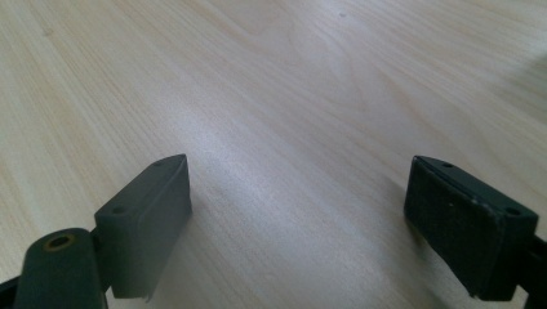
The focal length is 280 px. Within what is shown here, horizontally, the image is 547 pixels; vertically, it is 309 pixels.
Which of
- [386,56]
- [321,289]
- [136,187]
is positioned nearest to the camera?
[136,187]

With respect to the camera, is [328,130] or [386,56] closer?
[328,130]

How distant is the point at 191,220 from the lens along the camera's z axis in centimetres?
10.3

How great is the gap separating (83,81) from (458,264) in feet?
0.545

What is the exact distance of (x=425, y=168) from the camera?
79 mm

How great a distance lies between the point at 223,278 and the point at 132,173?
0.183 feet

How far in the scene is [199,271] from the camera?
0.095m

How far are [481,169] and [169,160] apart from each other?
11.9 cm

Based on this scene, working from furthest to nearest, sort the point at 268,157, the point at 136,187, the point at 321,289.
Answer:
the point at 268,157 > the point at 321,289 > the point at 136,187

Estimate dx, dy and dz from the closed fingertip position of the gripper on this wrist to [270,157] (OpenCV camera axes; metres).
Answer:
(-0.010, -0.005, 0.002)

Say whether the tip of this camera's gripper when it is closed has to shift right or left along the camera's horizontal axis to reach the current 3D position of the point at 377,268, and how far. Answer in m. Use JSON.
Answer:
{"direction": "right", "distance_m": 0.026}

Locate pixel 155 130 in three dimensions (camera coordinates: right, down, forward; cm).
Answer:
(-5.1, -1.0, 12.1)

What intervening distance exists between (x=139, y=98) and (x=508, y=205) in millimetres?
138

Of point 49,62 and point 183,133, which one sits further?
point 49,62

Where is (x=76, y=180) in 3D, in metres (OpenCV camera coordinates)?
(-0.078, 0.011, 0.111)

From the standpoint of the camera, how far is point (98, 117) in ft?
0.410

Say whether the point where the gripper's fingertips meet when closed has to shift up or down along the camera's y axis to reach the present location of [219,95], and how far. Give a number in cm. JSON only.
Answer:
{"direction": "up", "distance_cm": 3.4}

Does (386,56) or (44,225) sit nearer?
(44,225)

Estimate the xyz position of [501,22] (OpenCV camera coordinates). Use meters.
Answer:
(0.126, -0.073, 0.154)

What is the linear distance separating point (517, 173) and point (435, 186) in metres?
0.064

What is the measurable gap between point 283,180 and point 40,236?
90 millimetres

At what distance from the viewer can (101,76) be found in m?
0.137

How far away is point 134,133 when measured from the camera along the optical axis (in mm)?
121

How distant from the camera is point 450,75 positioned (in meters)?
0.135

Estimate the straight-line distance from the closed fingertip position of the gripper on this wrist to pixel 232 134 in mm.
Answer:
31

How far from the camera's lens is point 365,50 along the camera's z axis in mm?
143

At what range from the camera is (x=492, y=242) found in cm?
6.0
